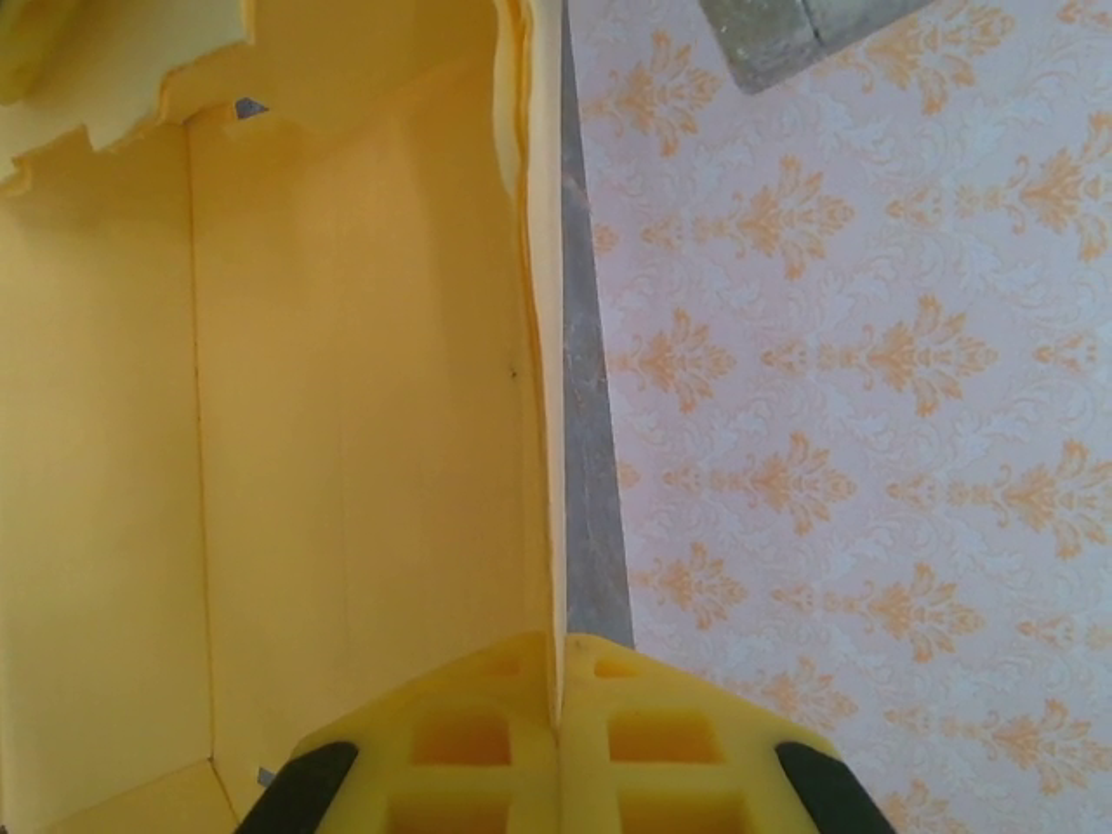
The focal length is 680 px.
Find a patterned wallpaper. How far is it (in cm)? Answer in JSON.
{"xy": [855, 259], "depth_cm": 33.5}
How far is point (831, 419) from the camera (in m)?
0.36
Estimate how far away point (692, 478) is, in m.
0.41
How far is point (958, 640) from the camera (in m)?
0.36
